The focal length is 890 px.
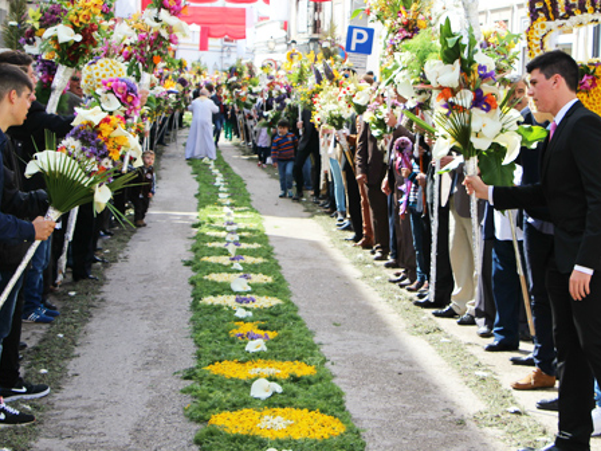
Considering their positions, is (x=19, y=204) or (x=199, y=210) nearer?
(x=19, y=204)

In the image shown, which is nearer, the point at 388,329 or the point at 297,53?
the point at 388,329

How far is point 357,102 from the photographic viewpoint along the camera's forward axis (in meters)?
12.3

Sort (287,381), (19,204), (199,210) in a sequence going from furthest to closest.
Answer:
(199,210), (287,381), (19,204)

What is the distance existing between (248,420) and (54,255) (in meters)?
4.91

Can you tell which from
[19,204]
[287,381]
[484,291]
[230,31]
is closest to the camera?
[19,204]

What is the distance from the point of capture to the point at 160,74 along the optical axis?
18.9 m

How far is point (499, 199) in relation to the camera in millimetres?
5262

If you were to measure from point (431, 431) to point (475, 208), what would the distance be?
7.93 feet

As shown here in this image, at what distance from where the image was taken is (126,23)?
409 inches

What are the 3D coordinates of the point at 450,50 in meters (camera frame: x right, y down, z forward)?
(1.04, -1.22, 6.20)

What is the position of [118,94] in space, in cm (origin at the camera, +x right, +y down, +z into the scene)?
(-173, -125, 849)

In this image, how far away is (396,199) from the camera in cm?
1074

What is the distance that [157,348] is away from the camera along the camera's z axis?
733 cm

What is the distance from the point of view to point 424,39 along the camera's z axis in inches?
316

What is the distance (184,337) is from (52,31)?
10.5ft

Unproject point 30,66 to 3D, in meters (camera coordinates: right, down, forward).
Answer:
(-2.12, -1.25, 7.00)

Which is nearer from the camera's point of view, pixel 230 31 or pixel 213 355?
pixel 213 355

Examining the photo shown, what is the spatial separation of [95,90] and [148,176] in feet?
20.7

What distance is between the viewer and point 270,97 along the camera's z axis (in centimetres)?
2597

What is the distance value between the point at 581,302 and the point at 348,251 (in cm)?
819

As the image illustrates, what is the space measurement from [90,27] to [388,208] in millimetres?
4919

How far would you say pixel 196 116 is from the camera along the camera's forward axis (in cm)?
2478
